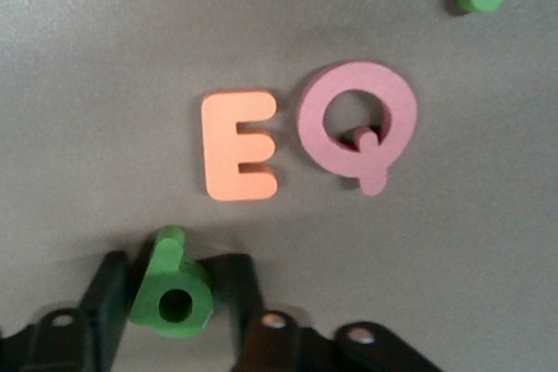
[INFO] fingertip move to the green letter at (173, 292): 0 centimetres left, 1 centimetre up and 1 centimetre back.
